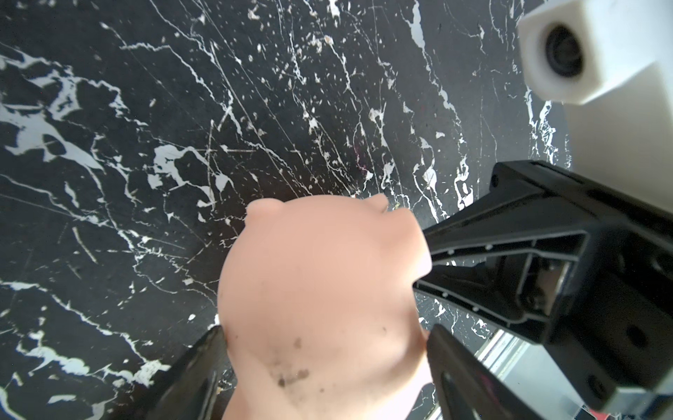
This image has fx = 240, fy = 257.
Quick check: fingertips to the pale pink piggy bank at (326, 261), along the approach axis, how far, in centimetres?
0.6 cm
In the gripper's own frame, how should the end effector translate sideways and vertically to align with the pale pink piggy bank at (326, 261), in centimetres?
left: 0.1 cm, up: 3.2 cm
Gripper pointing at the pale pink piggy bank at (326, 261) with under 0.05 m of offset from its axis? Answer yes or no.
yes
